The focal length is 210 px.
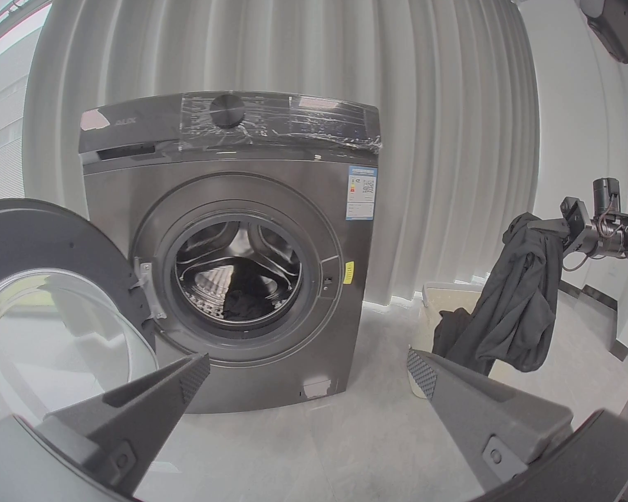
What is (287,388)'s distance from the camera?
1.816 ft

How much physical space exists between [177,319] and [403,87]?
1.20 metres

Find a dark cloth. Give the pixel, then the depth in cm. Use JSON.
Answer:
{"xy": [242, 301], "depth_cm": 66.1}

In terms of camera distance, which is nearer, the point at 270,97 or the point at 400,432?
the point at 270,97

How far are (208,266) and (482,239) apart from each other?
1.66 meters

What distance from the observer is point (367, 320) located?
1.06 metres

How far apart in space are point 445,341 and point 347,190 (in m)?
0.44

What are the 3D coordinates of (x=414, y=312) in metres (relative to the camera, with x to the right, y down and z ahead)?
(0.566, 0.346, 1.120)

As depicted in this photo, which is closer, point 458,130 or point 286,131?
point 286,131

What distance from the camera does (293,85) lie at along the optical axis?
69.6cm

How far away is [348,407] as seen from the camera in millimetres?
603

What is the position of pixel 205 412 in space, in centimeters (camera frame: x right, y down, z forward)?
(-32.8, 50.2, 51.2)

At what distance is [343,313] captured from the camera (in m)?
0.51

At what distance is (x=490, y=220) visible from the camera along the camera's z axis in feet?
4.22

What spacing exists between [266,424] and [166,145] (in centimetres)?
75.0

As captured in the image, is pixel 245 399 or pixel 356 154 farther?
pixel 245 399

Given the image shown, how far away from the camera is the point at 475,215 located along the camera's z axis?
4.042 feet

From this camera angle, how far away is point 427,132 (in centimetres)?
90.0
